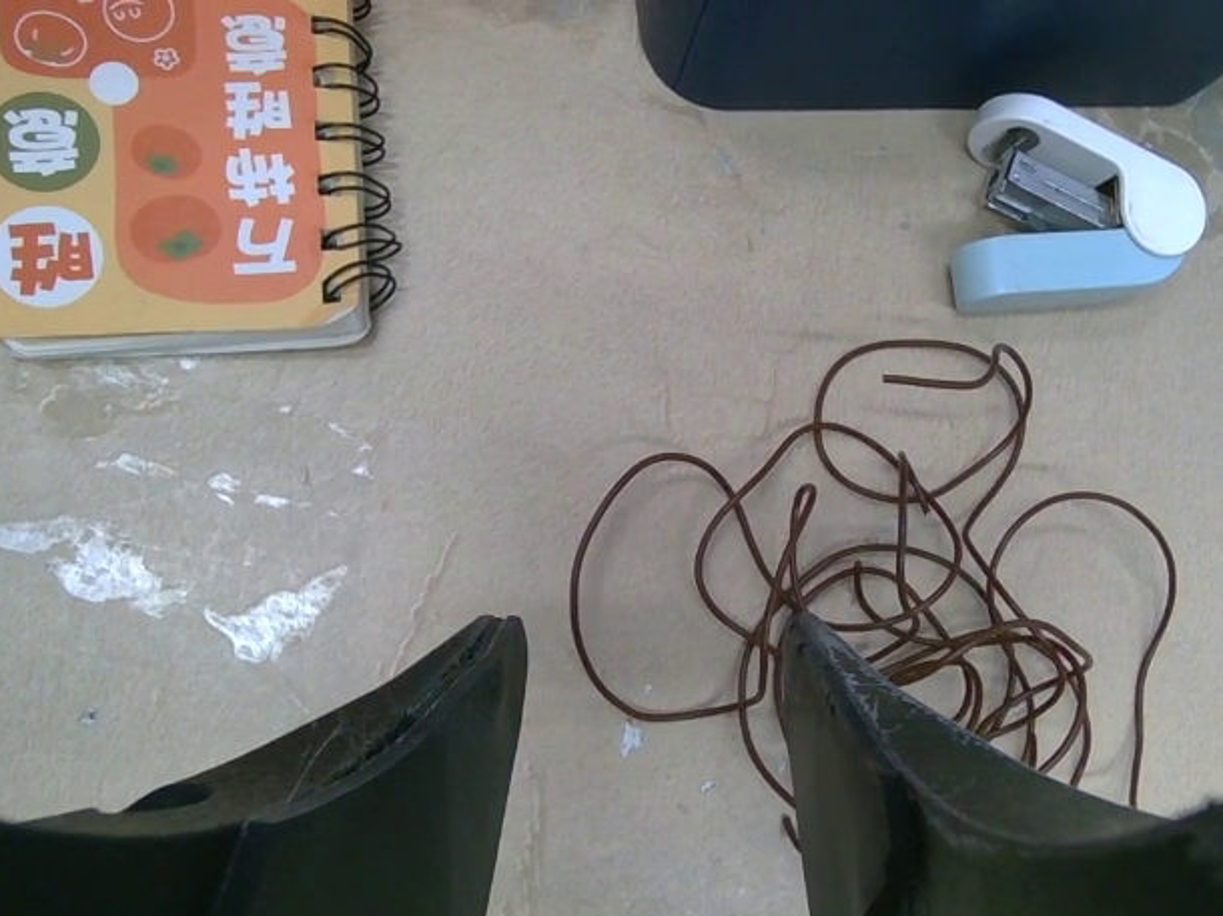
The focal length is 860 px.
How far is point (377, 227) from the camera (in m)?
0.20
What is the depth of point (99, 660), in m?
0.19
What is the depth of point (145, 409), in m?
0.19
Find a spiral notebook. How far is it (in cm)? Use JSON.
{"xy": [179, 201], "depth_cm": 18.8}
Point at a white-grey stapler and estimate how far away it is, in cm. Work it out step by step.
Position in the image: (1105, 201)
Opposite edges: (987, 202), (1202, 230)
Size in pixels = √((1202 − 987)² + (230 − 202)²) = 217 px
Actual size ≈ 5.7 cm
Distance from the camera = focal length × actual size ÷ size in pixels = 860 × 5.7 ÷ 217 = 22.6 cm
